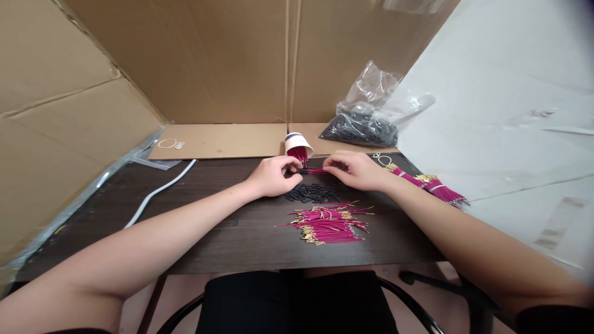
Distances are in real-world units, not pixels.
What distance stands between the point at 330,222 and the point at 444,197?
26.2 centimetres

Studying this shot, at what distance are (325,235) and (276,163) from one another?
0.195 meters

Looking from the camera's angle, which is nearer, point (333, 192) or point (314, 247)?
point (314, 247)

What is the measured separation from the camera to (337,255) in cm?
24.7

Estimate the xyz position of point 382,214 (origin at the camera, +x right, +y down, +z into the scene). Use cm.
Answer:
(19.1, 12.9, 30.8)

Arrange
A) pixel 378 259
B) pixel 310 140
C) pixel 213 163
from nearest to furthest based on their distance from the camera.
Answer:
pixel 378 259 → pixel 213 163 → pixel 310 140

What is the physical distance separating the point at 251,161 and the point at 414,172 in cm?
44.8

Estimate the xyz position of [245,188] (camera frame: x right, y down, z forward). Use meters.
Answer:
(-0.086, 0.051, 0.275)

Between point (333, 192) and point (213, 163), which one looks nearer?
point (333, 192)

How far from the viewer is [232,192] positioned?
265 mm

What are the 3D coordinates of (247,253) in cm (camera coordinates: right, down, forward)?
(-7.2, 18.6, 24.3)

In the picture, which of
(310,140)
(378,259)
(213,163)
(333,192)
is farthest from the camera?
(310,140)

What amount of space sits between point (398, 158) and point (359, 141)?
14.3cm

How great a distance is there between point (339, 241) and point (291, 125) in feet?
1.487

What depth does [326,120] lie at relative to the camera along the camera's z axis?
1.750 ft

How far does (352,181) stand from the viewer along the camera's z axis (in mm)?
293

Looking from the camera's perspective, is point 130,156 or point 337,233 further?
point 130,156

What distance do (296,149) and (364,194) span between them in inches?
8.73

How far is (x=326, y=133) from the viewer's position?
45.6 centimetres

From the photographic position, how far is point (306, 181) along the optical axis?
1.175ft

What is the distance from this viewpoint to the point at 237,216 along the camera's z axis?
11.42 inches

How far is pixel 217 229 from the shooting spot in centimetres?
27.4

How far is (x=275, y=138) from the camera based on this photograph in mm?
453
